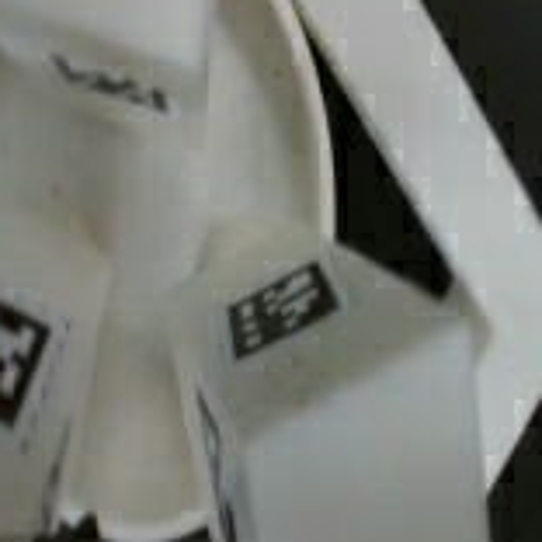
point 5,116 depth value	15.9 centimetres
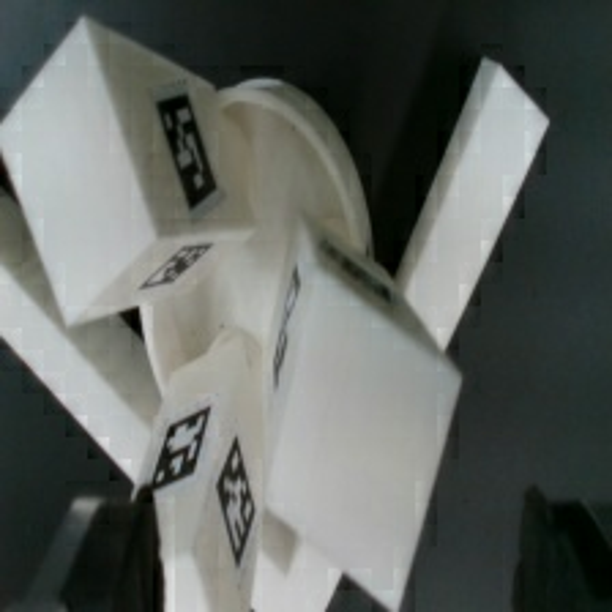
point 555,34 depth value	16.8 centimetres
